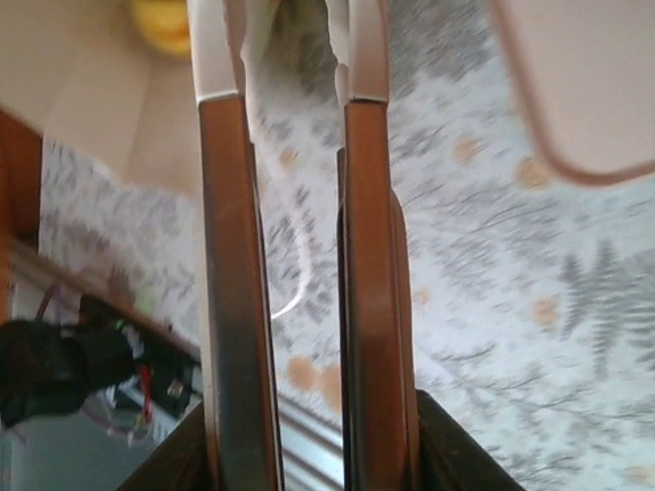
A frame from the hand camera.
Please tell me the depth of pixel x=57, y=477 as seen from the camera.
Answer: approximately 27 in
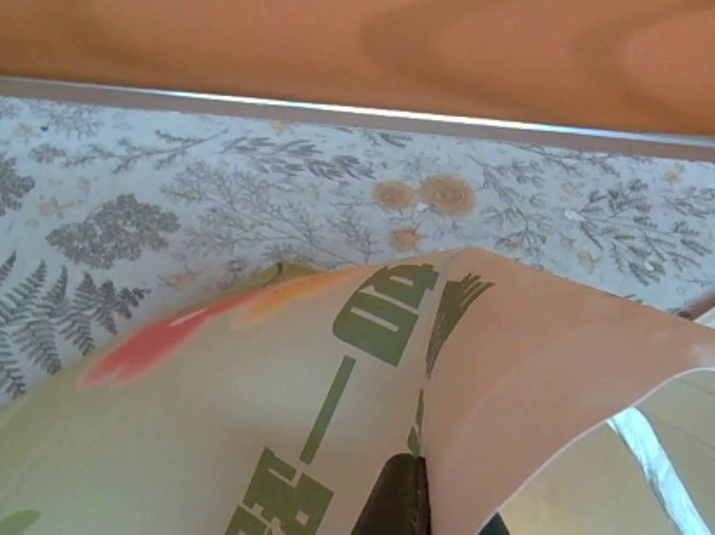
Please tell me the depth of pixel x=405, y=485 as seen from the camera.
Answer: approximately 3 in
